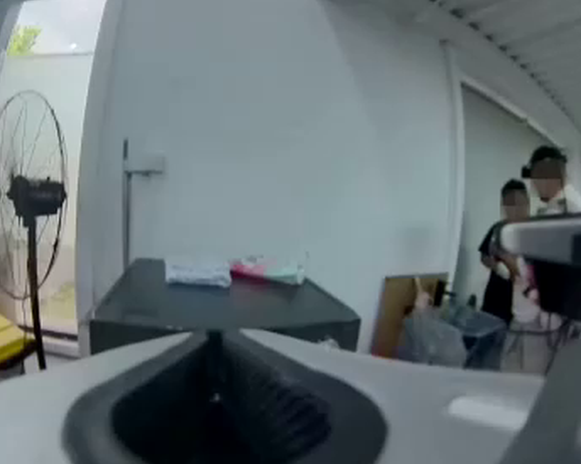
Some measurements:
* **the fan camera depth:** 0.603 metres.
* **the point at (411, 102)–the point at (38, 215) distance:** 2.087 metres.
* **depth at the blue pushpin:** Not in this picture.
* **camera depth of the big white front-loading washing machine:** Can't see any big white front-loading washing machine.
